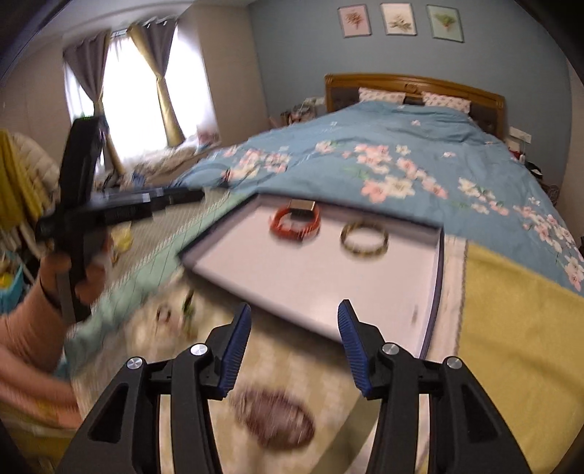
Which lies at the greater depth: the surface at x=187, y=308 or the surface at x=119, y=238? Answer: The surface at x=119, y=238
Which lies at the greater depth: the surface at x=450, y=156 or the surface at x=189, y=138? Answer: The surface at x=189, y=138
Which lies at the greater depth: the surface at x=448, y=92 or the surface at x=180, y=283? Answer: The surface at x=448, y=92
The surface at x=133, y=302: more than 200 mm from the lens or not? Reply YES or NO. Answer: YES
So how far is the surface at x=119, y=238 from the surface at x=187, y=308? A rough figure will do. Answer: 273 mm
